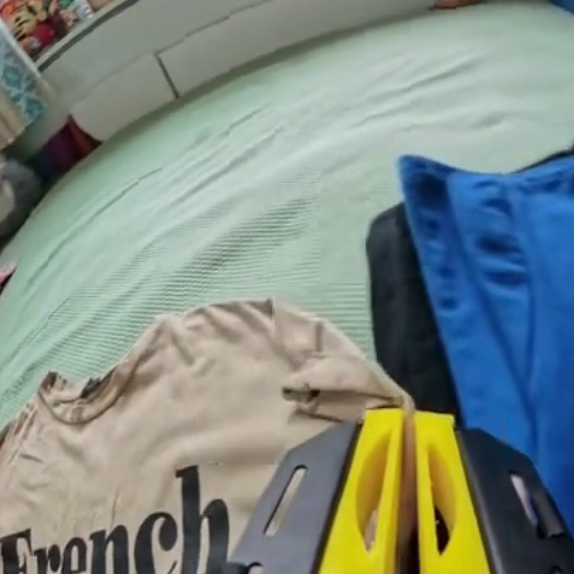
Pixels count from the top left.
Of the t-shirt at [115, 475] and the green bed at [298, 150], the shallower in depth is the t-shirt.
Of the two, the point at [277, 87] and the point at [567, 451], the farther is the point at [277, 87].
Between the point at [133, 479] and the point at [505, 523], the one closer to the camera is the point at [505, 523].
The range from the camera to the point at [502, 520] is 6.0 centimetres.
